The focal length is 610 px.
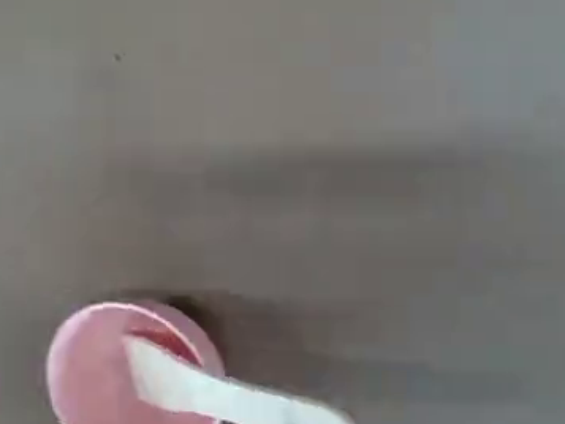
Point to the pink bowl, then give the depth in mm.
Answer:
[132,420], 402 mm

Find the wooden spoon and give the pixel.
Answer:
[269,408]

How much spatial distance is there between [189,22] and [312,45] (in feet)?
0.25

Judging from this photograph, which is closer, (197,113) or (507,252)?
(507,252)

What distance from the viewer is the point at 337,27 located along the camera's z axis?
0.35 m

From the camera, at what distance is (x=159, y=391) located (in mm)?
396

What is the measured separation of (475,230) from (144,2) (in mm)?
237

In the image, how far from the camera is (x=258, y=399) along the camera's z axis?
30.9cm

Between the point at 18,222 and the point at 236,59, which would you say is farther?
the point at 18,222

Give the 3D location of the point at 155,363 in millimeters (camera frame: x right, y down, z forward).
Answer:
(-84, 100, 392)

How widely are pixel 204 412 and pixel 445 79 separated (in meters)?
0.23

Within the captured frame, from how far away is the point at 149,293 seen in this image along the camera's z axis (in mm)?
412

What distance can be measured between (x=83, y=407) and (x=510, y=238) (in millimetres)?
285

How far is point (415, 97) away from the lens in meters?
0.35

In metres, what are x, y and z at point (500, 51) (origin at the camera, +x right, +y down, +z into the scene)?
(0.110, -0.081, 0.331)

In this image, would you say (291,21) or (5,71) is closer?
(291,21)

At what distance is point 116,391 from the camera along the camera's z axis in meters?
0.41

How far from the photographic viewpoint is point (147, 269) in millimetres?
409

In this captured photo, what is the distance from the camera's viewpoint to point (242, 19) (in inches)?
14.39
